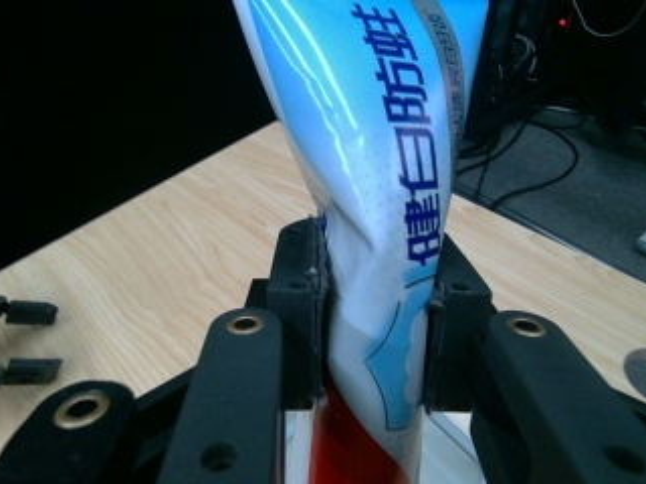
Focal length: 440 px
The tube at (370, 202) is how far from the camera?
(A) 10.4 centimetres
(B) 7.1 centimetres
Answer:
B
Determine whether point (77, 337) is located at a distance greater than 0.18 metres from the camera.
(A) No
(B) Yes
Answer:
B
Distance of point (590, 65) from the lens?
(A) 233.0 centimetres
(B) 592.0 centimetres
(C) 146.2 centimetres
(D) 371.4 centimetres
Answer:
C
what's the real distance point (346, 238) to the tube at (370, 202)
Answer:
0.9 centimetres
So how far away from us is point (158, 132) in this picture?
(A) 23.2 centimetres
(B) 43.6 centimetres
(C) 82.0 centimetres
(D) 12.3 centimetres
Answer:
C
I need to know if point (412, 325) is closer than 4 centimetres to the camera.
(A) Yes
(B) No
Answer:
B
